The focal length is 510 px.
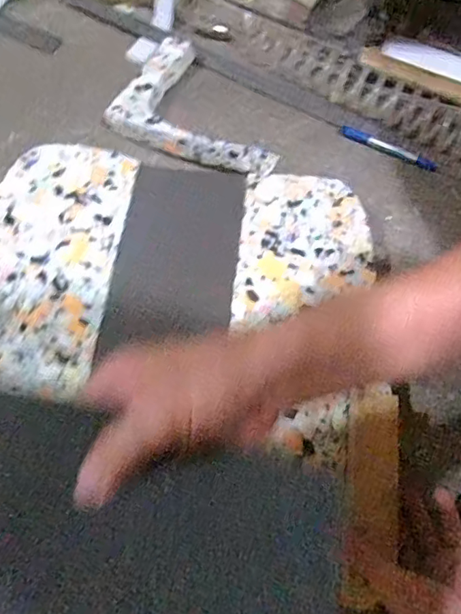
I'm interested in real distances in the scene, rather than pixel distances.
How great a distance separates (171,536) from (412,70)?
67.0 centimetres

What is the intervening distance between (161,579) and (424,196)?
0.531 meters

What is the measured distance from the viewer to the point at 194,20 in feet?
2.504

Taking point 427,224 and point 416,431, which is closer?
point 416,431

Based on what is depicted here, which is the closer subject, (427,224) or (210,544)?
(210,544)

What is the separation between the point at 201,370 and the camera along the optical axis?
258mm

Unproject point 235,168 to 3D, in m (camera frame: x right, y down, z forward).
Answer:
(0.006, -0.171, 0.628)

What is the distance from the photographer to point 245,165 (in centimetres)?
62.0

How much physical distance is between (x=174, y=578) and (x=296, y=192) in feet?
1.376

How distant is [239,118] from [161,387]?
0.552 m

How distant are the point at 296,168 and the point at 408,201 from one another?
15.1 centimetres

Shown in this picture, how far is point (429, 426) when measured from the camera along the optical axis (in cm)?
53.2

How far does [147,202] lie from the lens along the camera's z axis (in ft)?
1.892

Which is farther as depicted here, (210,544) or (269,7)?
(269,7)

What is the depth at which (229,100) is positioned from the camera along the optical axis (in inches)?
28.64

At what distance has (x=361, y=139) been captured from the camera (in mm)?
686

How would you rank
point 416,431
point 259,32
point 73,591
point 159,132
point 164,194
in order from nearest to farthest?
1. point 73,591
2. point 416,431
3. point 164,194
4. point 159,132
5. point 259,32

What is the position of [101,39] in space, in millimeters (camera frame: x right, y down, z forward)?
(-196, -405, 765)

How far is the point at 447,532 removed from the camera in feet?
1.419

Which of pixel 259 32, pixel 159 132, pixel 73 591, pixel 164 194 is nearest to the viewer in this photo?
pixel 73 591

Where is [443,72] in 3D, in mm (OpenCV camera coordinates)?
(305, -336, 722)

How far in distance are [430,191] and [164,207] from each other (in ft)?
1.132

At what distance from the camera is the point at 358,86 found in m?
0.700
